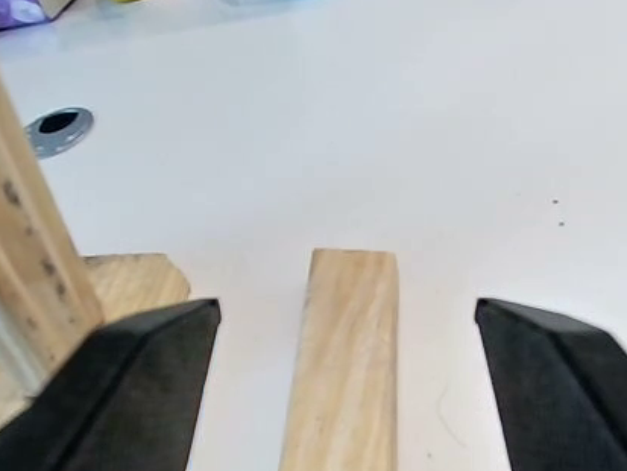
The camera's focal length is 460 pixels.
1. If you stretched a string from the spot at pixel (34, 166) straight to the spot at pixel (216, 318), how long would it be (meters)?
Close to 0.070 m.
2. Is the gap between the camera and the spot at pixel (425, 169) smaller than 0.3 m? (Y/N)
Y.
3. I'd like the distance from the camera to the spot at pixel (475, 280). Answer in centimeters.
The camera is 19.1 cm from the spot at pixel (475, 280).
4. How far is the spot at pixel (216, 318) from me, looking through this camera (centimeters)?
Roughly 9.9 cm from the viewpoint.
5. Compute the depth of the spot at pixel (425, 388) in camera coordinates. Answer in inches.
About 6.4 in.
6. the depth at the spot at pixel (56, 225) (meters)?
I'd estimate 0.139 m.
